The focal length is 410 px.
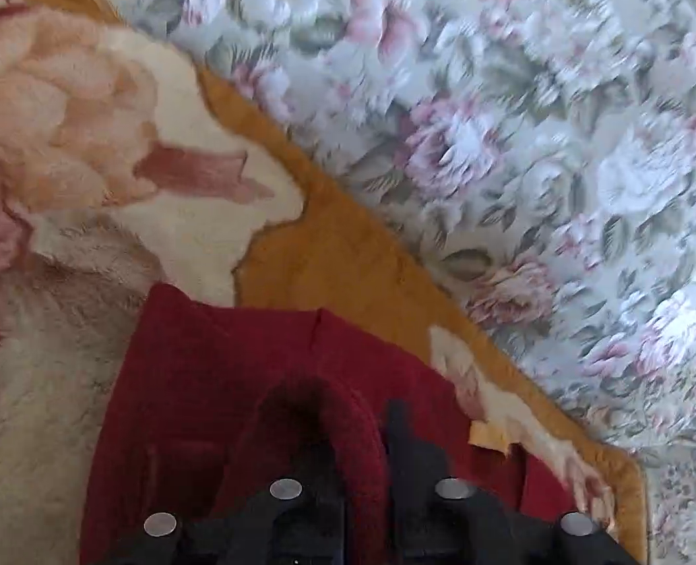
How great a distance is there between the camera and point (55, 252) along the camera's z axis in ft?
0.423

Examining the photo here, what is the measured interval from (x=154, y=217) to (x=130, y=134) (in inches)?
2.28

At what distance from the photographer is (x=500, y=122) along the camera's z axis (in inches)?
11.35

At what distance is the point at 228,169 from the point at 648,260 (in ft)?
1.353

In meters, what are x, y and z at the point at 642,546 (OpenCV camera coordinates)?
(0.379, 0.332, 0.335)

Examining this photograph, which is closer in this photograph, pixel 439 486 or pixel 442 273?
pixel 439 486

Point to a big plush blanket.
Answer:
[8,254]

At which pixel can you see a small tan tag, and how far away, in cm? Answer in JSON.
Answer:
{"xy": [489, 436], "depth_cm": 26.2}

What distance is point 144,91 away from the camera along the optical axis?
206mm

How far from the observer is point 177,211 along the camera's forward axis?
186 millimetres

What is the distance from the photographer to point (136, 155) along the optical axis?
7.19 inches

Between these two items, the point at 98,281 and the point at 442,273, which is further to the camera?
the point at 442,273

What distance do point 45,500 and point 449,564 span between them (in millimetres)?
117

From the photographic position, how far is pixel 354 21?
0.255 metres

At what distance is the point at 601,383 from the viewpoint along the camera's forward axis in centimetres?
40.1

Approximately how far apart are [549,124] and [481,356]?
0.698ft

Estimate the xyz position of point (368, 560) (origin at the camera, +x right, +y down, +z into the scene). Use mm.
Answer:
(3, 54, 66)

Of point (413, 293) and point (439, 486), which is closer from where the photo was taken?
point (439, 486)

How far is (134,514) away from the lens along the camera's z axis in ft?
0.323

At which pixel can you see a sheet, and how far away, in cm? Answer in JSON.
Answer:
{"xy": [503, 83], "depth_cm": 27.8}
